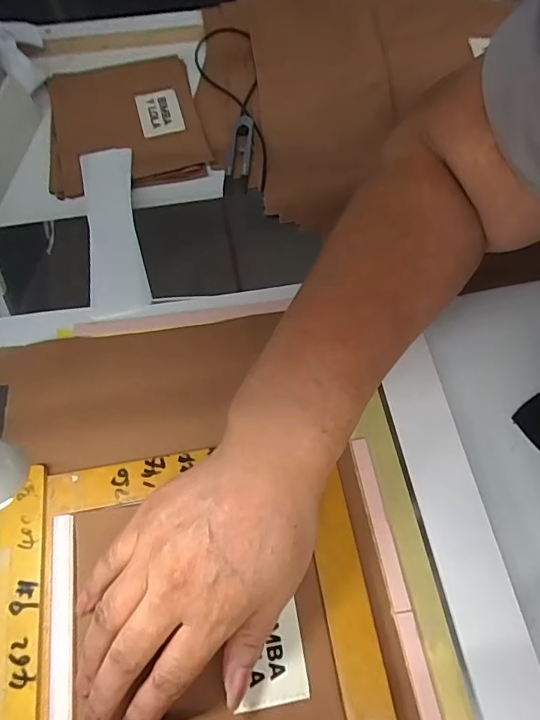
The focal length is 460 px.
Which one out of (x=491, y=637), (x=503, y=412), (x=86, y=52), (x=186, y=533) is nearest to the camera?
(x=186, y=533)

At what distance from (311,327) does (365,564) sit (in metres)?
0.144

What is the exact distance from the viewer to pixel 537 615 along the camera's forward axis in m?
0.284

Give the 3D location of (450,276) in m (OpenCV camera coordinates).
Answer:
(0.106, -0.049, 0.270)

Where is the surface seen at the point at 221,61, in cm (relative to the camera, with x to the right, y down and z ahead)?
(-5.2, -32.3, 49.9)

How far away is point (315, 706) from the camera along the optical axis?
24.1cm

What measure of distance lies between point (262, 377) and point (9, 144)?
0.349 metres

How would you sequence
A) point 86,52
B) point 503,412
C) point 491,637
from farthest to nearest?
1. point 86,52
2. point 503,412
3. point 491,637

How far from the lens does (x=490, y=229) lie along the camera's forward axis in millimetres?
272

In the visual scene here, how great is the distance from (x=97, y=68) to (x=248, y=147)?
8.08 inches

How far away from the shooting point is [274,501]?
0.767ft

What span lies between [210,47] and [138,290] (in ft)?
1.073

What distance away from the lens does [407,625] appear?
258mm

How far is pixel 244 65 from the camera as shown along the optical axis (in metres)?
0.489

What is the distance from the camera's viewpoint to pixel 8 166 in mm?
415

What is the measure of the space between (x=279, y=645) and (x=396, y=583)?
75 millimetres

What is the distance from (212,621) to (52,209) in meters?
0.353

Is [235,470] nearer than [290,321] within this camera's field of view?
Yes

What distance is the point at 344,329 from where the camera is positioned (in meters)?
0.253

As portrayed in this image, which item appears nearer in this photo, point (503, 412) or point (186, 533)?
point (186, 533)

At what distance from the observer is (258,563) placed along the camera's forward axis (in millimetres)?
227

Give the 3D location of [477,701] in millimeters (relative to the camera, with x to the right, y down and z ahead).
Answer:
(112, 185, 249)

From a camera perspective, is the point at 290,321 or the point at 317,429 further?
the point at 290,321
